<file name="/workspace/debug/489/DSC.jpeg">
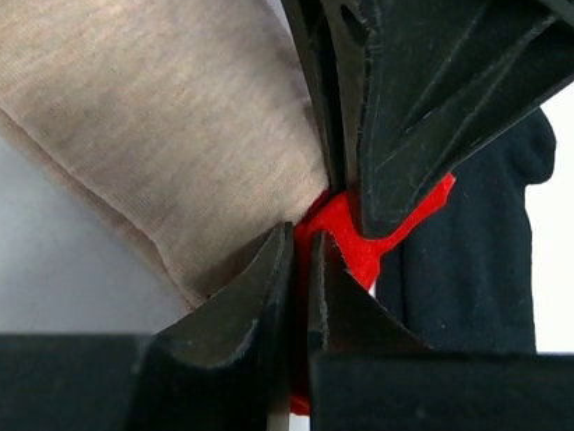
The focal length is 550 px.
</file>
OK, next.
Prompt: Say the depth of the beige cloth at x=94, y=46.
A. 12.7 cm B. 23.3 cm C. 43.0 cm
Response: A

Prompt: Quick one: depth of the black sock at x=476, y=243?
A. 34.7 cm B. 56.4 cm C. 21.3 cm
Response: C

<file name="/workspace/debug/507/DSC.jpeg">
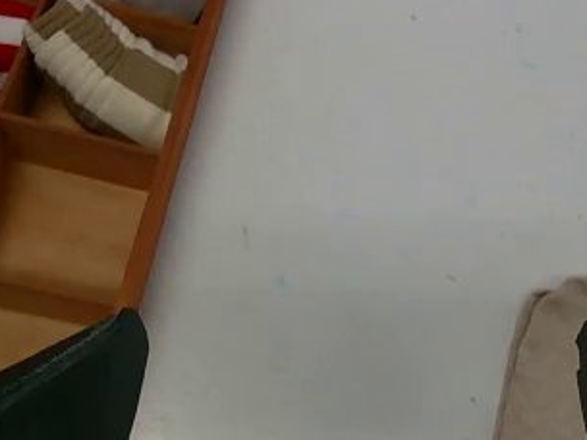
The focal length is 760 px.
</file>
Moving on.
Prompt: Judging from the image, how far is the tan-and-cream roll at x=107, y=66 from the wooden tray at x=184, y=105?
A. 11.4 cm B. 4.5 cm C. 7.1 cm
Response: B

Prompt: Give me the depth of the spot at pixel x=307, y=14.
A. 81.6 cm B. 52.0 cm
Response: B

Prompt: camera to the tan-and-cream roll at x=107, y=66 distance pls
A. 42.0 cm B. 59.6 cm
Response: A

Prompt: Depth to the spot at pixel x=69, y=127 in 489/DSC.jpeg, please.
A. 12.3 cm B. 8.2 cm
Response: A

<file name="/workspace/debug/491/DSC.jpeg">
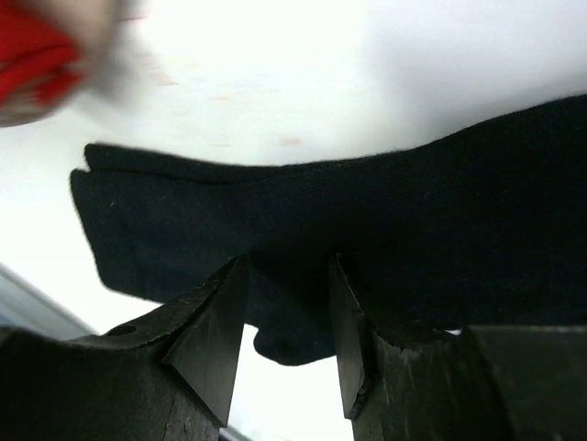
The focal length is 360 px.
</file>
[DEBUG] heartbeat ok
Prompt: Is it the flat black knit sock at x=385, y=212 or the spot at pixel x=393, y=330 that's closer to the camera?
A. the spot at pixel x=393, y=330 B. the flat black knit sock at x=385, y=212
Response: A

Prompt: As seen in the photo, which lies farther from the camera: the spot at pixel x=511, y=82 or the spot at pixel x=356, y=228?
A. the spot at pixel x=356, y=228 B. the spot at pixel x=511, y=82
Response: A

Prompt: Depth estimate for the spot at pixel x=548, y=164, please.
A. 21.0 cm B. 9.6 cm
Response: B

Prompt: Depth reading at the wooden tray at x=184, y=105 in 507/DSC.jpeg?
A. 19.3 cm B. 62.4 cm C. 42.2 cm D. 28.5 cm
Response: C

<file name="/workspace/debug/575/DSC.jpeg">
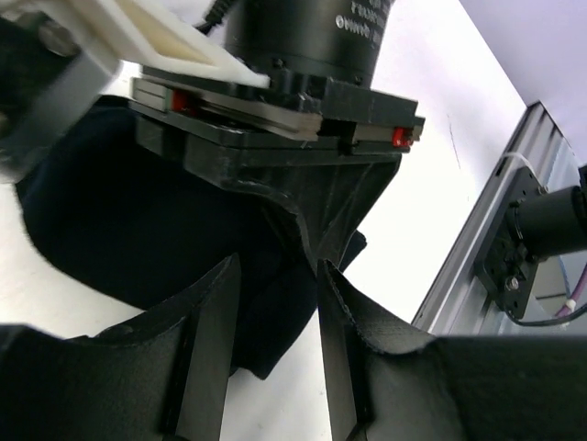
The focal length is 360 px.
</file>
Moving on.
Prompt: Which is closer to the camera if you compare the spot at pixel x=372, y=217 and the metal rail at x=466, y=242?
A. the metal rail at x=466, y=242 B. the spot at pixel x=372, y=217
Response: B

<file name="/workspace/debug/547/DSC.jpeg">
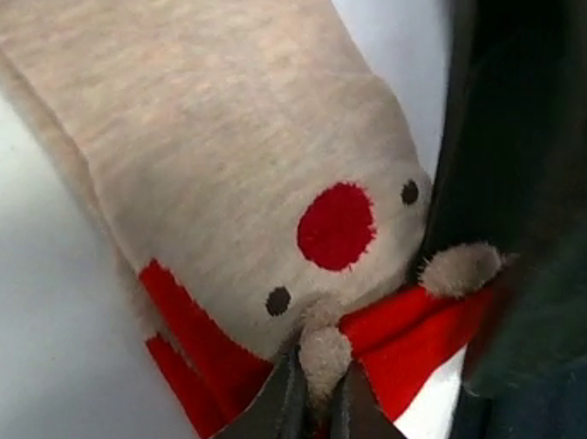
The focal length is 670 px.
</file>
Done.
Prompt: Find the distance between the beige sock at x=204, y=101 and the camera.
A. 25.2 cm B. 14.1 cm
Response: B

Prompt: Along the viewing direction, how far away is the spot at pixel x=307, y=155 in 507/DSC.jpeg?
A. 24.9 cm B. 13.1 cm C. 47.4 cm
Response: C

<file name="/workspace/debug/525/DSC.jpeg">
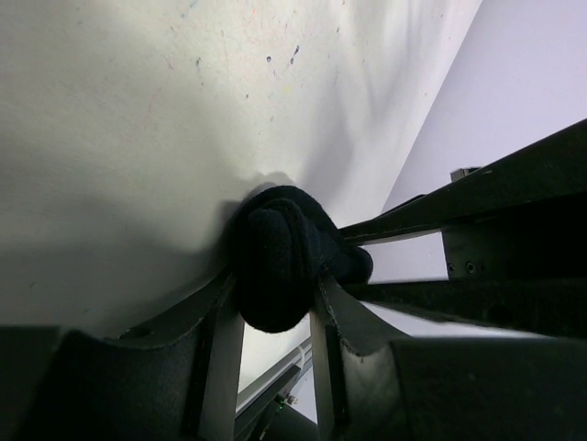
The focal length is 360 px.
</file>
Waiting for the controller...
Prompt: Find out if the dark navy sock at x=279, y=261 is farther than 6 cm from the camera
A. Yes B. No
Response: A

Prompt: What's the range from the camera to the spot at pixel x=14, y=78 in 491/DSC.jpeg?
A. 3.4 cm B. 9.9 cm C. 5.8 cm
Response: B

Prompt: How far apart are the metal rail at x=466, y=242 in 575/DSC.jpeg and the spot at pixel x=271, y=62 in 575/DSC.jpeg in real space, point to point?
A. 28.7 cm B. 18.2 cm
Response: A

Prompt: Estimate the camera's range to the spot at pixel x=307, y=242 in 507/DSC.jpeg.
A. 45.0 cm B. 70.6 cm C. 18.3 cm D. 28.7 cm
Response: A

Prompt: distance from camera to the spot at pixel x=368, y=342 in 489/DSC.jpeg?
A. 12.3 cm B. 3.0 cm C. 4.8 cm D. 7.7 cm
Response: D

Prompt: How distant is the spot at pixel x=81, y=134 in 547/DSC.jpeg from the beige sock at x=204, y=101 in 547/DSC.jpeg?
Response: 2.5 cm

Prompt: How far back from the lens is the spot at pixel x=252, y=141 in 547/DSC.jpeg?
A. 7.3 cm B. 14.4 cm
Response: B

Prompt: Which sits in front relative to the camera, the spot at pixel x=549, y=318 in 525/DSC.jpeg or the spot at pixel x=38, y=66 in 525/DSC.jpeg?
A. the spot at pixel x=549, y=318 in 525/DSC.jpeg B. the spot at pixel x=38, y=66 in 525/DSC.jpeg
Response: B

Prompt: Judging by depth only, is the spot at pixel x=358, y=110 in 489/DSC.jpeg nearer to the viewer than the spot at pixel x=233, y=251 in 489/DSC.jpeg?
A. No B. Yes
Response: B

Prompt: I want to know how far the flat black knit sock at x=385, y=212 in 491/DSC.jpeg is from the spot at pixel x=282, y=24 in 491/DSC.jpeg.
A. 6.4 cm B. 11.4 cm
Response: A

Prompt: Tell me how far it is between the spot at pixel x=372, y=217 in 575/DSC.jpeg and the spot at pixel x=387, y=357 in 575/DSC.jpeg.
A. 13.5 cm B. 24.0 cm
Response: B

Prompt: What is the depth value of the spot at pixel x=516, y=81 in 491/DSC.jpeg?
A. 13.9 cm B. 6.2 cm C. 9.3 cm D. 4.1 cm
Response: C

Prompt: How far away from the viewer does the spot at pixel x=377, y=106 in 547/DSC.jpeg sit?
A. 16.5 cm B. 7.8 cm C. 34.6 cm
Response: A

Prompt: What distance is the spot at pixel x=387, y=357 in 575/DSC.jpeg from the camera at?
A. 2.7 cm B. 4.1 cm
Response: B

